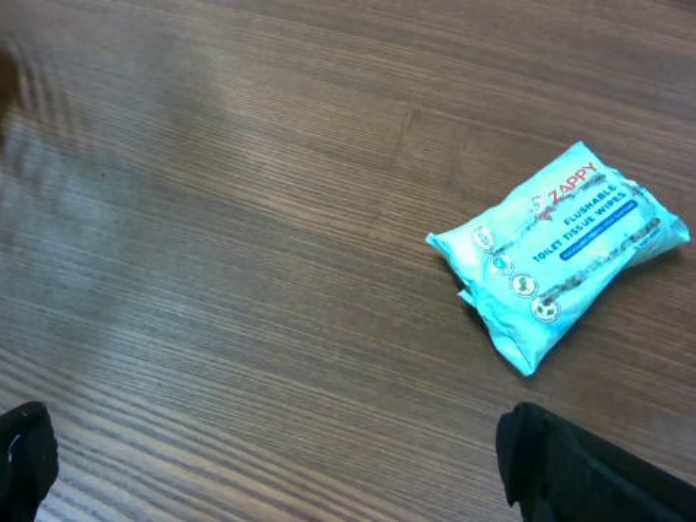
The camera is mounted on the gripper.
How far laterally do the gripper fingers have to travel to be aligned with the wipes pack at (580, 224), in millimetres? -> Right 155 mm
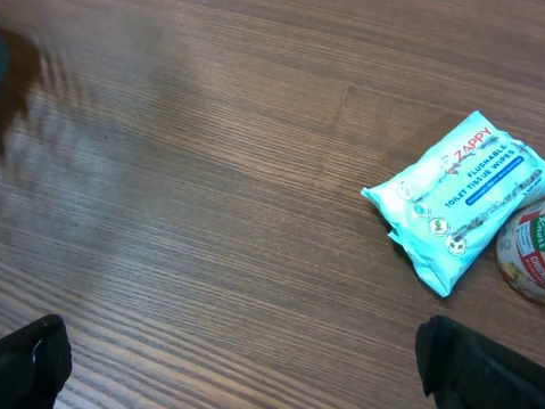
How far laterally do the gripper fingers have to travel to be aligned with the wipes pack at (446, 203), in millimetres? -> Right 130 mm
